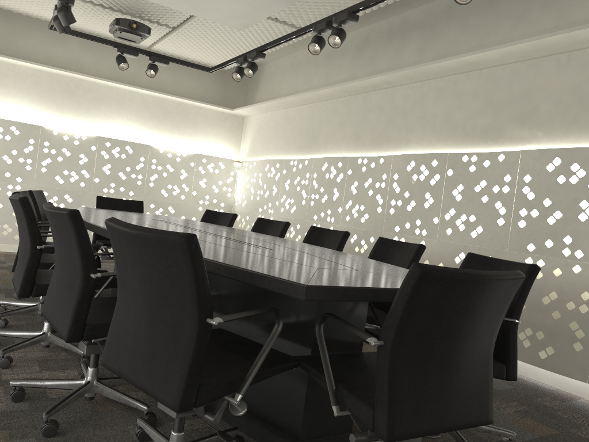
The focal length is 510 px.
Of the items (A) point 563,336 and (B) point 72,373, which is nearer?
(B) point 72,373

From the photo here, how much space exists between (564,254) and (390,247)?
110 cm

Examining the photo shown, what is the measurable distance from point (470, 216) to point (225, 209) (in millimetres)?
3869

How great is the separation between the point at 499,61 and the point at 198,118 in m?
4.11

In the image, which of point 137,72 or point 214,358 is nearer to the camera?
point 214,358

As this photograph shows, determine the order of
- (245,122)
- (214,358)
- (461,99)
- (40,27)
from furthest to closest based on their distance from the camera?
(245,122)
(40,27)
(461,99)
(214,358)

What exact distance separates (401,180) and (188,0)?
208cm

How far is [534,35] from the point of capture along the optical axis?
3.35 meters

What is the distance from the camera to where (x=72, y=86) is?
19.0 ft

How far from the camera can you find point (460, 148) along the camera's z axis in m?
3.77

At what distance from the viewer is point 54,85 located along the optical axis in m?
5.69

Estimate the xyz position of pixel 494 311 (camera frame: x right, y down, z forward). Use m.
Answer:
(0.55, 0.25, 1.40)

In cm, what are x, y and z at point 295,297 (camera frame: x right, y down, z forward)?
(0, 20, 133)

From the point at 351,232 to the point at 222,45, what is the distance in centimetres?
248

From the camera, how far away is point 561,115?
3.14 m

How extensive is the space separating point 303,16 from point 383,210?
179 centimetres

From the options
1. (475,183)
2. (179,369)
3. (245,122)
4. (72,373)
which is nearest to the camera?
(179,369)

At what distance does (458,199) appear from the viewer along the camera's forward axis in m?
3.74

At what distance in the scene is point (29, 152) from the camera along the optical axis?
5488 millimetres

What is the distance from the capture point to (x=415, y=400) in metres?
1.28

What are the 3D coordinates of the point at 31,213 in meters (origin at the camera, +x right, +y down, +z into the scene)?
(-1.15, -0.03, 2.24)

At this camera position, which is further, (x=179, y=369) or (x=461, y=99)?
(x=461, y=99)

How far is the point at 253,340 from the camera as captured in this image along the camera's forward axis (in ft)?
5.67
